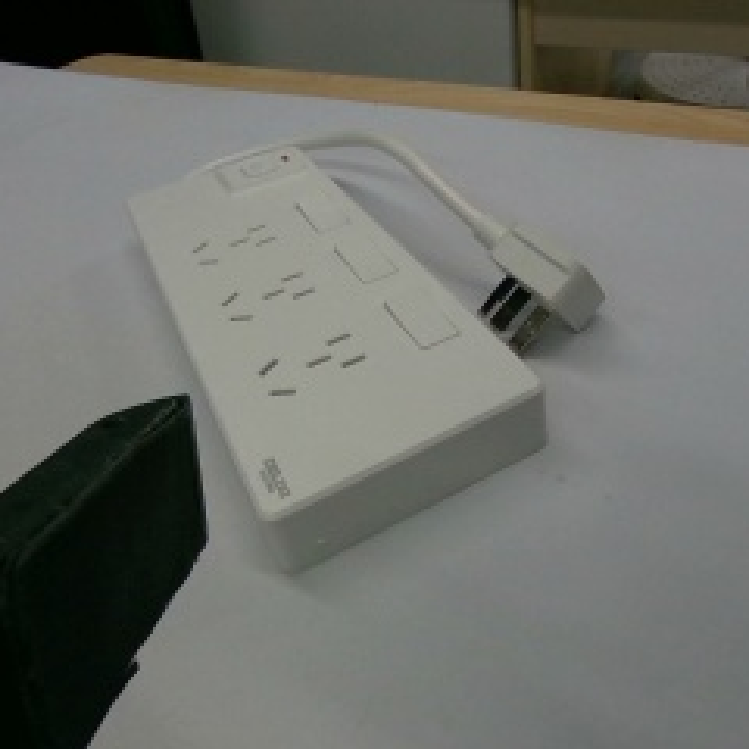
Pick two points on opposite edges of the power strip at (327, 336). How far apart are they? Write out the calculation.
Physical size ≈ 8.4 cm
Edge pixels: (204, 389), (442, 288)
Apparent size = sqrt((442 - 204)^2 + (389 - 288)^2) = 259 px
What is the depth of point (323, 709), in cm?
15.6
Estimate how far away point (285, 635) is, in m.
0.170
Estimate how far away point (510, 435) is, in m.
0.197
